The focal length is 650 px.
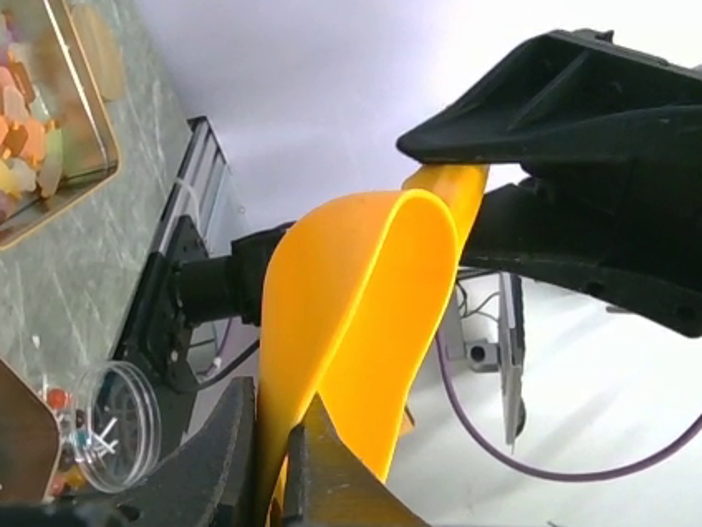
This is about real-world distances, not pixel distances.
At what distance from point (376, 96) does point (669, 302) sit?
62.9 centimetres

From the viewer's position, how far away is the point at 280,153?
0.882m

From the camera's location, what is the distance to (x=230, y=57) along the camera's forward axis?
0.795 m

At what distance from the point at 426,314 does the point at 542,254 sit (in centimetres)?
7.8

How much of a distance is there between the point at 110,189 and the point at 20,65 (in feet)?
0.474

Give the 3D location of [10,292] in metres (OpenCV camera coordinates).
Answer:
(-0.221, 0.018, 0.405)

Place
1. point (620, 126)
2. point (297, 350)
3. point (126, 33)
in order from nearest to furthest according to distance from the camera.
point (297, 350)
point (620, 126)
point (126, 33)

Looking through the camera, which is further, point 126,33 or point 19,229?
point 126,33

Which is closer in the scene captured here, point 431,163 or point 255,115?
point 431,163

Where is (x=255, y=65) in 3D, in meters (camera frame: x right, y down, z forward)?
(-0.117, -0.239, 0.802)

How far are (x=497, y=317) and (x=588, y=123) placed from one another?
0.804 m

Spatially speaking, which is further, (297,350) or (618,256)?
(618,256)

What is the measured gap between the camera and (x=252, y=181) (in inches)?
35.90

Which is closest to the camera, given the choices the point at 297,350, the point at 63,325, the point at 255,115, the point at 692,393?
the point at 297,350

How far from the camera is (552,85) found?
0.805 feet

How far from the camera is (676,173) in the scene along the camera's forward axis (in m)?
0.243

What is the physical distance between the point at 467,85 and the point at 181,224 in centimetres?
39.2

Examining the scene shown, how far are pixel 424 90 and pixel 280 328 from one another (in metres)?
0.733

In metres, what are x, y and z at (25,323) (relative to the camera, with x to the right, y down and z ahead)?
(-0.216, 0.040, 0.413)

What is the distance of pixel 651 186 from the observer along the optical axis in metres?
0.252

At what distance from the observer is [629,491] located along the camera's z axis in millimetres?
1476

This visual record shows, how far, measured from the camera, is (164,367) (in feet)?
1.880

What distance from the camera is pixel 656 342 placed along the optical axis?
1214 mm
